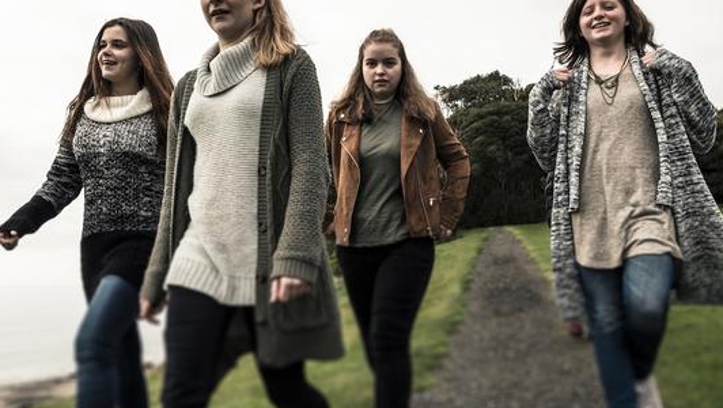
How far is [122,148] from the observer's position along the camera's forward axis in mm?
3427

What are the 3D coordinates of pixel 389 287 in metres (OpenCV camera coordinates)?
(0.14, 0.42, 3.30)

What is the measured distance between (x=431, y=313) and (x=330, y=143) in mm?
4595

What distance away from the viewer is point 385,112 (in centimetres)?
400

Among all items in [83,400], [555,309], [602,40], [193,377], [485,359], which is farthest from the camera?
[555,309]

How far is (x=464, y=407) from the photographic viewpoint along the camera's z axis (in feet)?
14.9

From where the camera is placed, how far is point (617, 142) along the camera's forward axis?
3.41m

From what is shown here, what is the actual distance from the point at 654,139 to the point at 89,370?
291 centimetres

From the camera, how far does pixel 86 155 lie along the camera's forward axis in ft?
11.5

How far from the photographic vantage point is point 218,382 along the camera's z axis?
2398 millimetres

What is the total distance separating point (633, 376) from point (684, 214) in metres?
0.83

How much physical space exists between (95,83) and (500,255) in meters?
12.6

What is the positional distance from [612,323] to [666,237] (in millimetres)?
484

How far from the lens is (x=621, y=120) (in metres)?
3.44

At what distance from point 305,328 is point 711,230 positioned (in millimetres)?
2193

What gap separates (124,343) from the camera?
3.29m

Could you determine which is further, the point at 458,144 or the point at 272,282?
the point at 458,144

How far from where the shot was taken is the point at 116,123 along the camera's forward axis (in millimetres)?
3505

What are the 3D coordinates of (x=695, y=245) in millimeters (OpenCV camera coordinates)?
(1677, 207, 3374)

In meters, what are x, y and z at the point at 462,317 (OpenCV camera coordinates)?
(1.21, 1.36, 7.96)

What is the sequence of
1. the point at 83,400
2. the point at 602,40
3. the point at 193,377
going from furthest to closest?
the point at 602,40, the point at 83,400, the point at 193,377

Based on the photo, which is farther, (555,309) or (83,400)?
(555,309)

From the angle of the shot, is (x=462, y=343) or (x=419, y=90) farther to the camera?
(x=462, y=343)
